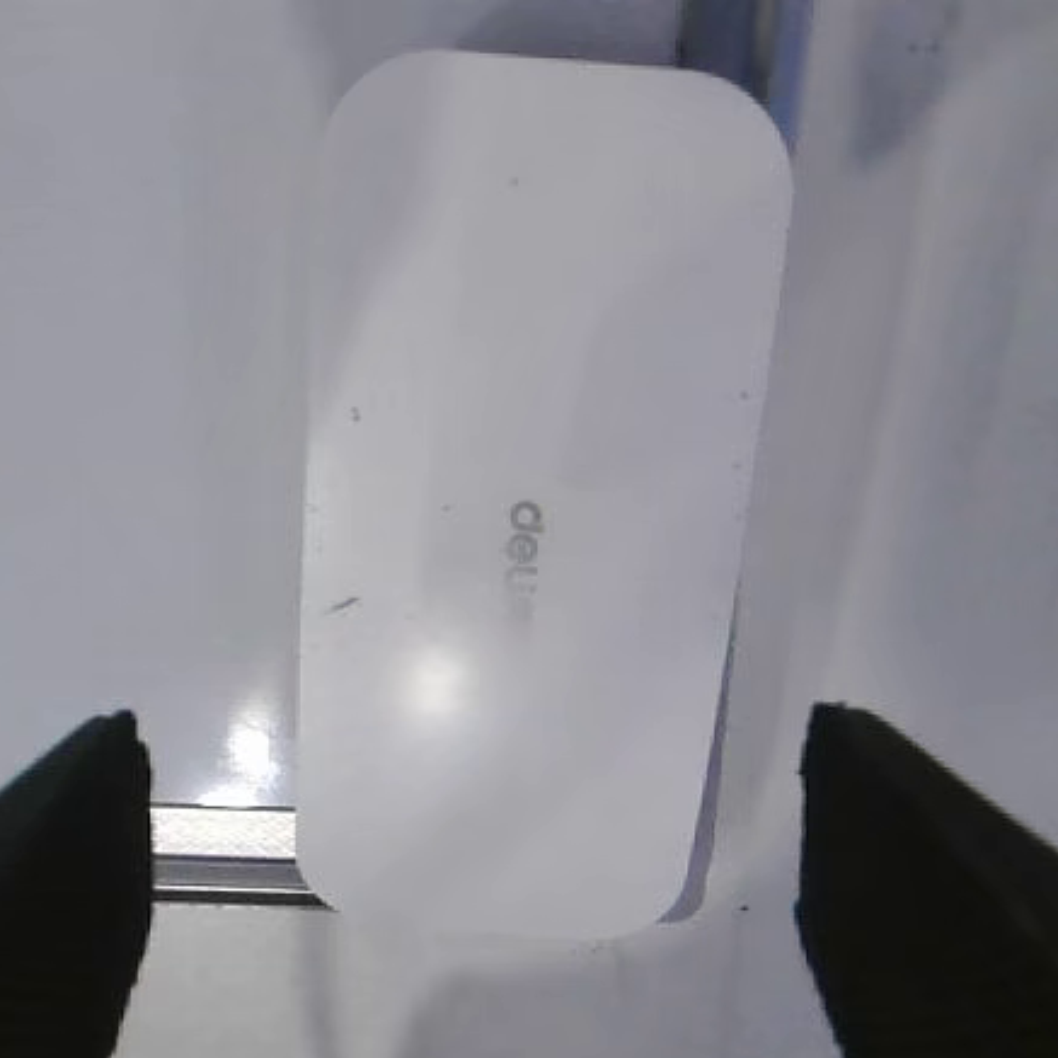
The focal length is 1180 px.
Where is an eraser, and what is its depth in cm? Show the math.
Position in the image: (541, 485)
Endpoints: (516, 942), (562, 60)
Apparent span = √((562 - 516)² + (942 - 60)²) = 883 px
True span ≈ 13.3 cm
Distance = focal length × true span / apparent span = 1180 × 13.3 / 883 = 17.8 cm
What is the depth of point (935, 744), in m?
0.227
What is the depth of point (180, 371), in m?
0.192
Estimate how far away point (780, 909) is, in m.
0.240
